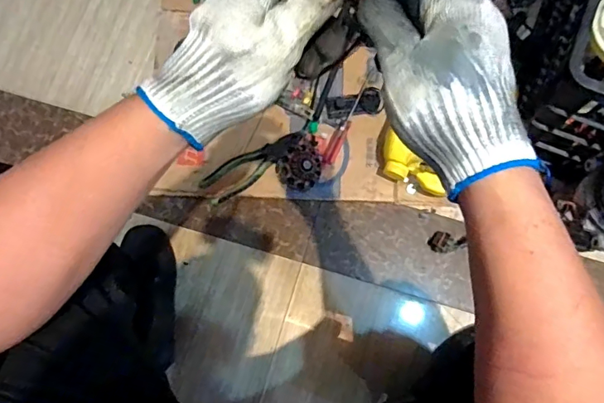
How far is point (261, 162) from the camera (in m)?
0.82
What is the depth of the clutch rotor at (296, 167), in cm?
82.1
